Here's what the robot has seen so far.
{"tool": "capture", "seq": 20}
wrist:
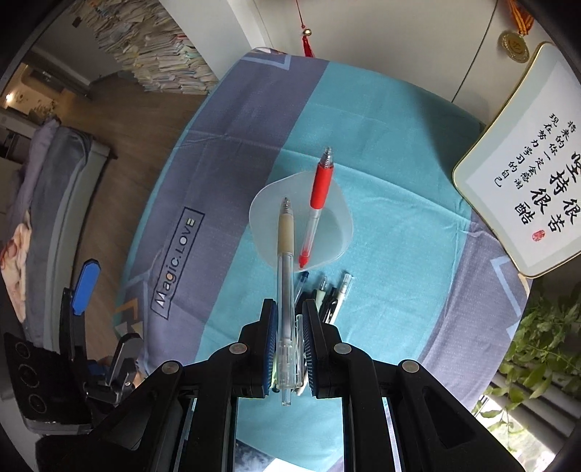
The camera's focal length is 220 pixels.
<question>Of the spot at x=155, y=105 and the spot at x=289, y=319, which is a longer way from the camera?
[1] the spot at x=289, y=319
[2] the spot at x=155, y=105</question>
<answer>[2] the spot at x=155, y=105</answer>
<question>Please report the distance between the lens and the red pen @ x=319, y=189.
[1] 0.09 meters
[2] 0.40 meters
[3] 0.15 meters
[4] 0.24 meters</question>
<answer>[3] 0.15 meters</answer>
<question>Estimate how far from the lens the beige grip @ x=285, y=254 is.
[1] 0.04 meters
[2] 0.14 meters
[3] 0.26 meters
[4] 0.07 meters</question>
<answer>[2] 0.14 meters</answer>
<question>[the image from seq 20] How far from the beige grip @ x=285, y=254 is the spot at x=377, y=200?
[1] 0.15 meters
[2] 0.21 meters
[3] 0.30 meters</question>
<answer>[1] 0.15 meters</answer>
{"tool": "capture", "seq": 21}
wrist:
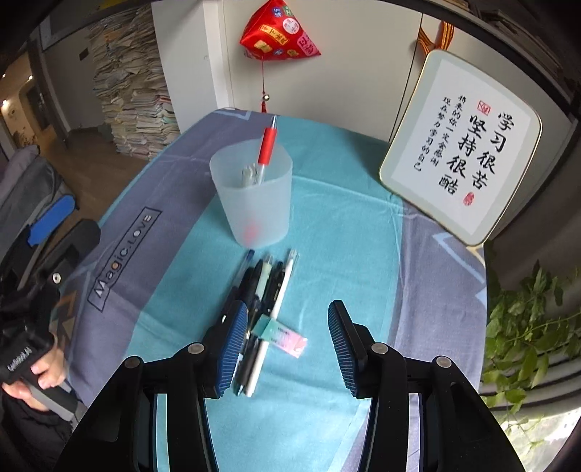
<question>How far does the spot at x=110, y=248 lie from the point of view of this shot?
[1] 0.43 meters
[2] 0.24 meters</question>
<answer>[2] 0.24 meters</answer>
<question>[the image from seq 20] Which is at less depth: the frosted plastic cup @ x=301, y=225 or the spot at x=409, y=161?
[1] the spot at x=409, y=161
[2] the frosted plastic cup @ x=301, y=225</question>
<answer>[2] the frosted plastic cup @ x=301, y=225</answer>
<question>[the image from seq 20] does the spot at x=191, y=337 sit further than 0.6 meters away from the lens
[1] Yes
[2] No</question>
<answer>[2] No</answer>
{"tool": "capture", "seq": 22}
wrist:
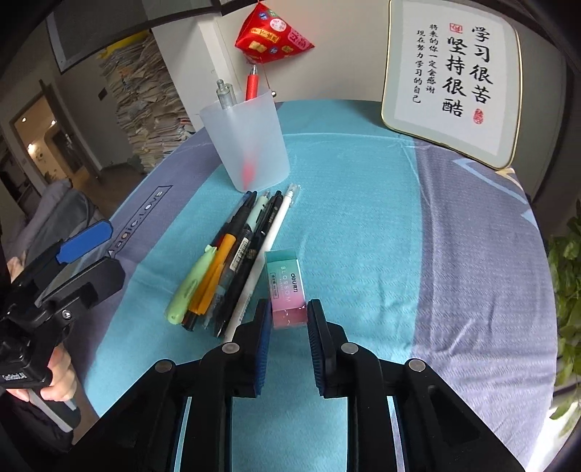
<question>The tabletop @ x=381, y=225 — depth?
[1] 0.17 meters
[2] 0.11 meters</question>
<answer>[1] 0.17 meters</answer>
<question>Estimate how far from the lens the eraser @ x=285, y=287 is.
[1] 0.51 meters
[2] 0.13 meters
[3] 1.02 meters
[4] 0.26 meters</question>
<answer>[2] 0.13 meters</answer>
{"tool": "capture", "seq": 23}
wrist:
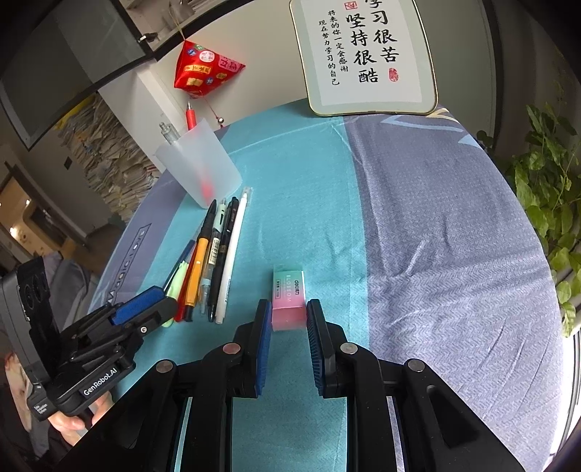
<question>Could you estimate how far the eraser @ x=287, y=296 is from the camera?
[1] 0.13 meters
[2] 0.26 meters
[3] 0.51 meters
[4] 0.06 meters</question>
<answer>[1] 0.13 meters</answer>
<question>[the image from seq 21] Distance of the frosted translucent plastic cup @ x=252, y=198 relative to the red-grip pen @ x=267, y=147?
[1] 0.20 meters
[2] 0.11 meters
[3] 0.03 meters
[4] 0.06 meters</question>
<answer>[4] 0.06 meters</answer>
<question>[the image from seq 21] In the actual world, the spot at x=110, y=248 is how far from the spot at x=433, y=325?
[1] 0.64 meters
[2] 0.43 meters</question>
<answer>[2] 0.43 meters</answer>
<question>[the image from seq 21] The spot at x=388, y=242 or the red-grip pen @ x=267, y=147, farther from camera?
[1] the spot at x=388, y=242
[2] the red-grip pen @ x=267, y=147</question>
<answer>[1] the spot at x=388, y=242</answer>
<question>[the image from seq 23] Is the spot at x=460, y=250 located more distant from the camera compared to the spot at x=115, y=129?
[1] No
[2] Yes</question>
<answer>[1] No</answer>
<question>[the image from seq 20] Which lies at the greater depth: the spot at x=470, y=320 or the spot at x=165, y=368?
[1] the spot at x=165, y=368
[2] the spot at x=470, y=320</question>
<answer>[2] the spot at x=470, y=320</answer>
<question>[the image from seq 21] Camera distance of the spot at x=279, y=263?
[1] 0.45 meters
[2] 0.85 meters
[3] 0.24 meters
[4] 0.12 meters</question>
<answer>[3] 0.24 meters</answer>
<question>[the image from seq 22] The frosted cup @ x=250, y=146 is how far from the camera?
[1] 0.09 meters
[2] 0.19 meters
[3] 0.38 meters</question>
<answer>[2] 0.19 meters</answer>
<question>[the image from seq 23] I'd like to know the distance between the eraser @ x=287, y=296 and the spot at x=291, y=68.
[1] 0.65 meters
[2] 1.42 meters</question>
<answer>[1] 0.65 meters</answer>
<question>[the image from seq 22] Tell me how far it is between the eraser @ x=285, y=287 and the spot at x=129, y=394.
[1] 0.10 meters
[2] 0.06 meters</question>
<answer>[1] 0.10 meters</answer>
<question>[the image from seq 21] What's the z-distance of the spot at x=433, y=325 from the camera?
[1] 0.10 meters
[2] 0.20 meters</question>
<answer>[2] 0.20 meters</answer>
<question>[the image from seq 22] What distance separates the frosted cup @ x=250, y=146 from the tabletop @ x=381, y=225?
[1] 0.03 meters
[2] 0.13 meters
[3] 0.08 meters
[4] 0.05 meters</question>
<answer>[2] 0.13 meters</answer>
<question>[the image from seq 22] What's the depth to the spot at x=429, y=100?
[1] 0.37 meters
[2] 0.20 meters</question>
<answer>[2] 0.20 meters</answer>
